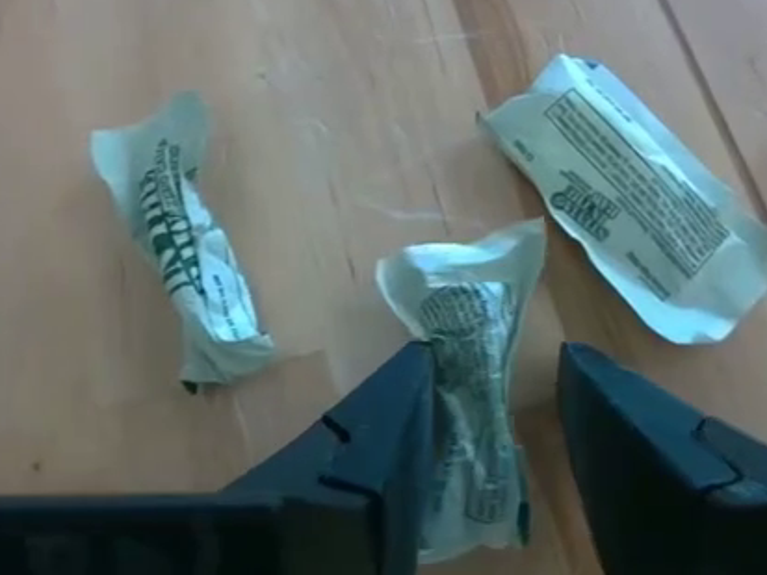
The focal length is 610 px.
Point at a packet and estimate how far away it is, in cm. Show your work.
Location: (691, 262)
Endpoints: (523, 95), (746, 311)
Size in pixels = sqrt((746 - 523)**2 + (311 - 95)**2) = 310 px
True size ~ 5.9 cm
Distance from the camera = focal length * true size / size in pixels = 610 * 5.9 / 310 = 11.6 cm
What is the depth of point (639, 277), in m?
0.11
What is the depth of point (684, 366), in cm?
11.0
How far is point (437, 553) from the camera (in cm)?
9.3
